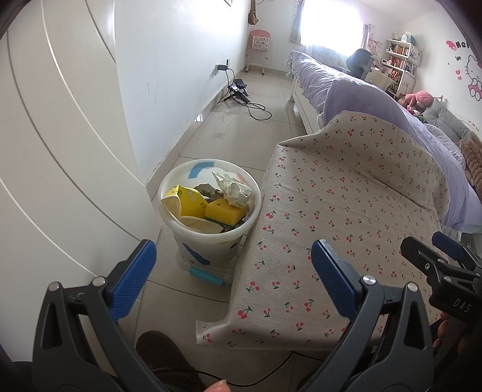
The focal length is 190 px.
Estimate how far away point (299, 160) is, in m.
0.397
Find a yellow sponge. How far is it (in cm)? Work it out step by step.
Position in the image: (220, 211)
Endpoints: (206, 207), (244, 216)
Span in pixels = √((244 − 206)² + (216 − 207)²) = 39 px
True span ≈ 6.9 cm
Distance from the camera = focal length × true span ÷ span in pixels = 190 × 6.9 ÷ 39 = 33.6 cm
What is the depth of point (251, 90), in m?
1.732
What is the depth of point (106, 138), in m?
0.259
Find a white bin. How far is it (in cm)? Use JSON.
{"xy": [208, 252], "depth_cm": 32.4}
